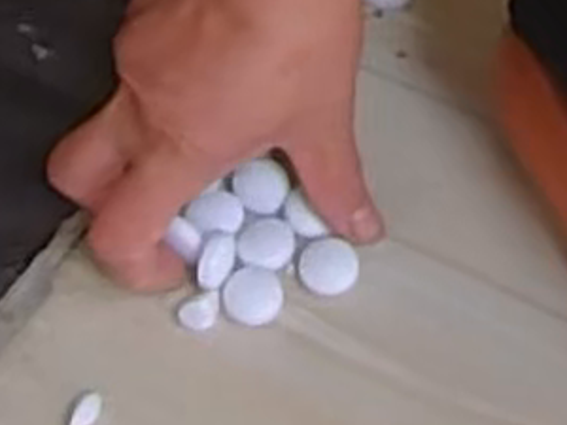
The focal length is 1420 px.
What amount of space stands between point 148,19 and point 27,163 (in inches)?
3.90

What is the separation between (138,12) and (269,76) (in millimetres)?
52

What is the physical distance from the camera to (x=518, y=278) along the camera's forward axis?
0.479 m

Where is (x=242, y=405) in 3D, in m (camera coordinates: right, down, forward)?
(-0.013, 0.062, 0.464)

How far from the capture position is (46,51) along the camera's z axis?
54.0 cm

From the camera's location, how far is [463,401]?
18.23 inches

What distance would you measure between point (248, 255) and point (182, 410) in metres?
0.056

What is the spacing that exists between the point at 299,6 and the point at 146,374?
0.136 metres

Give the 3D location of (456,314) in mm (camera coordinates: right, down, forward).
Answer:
(58, 34, 475)

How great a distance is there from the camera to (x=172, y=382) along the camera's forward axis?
0.466 meters

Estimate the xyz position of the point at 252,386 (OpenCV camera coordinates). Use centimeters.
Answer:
(-1.0, 5.6, 46.8)

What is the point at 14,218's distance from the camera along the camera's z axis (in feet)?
1.629

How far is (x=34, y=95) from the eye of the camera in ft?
1.748

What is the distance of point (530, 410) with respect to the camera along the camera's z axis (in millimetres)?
460

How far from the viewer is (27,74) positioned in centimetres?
53.9

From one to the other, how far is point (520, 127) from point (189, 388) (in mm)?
138

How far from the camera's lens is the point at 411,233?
48.6 centimetres
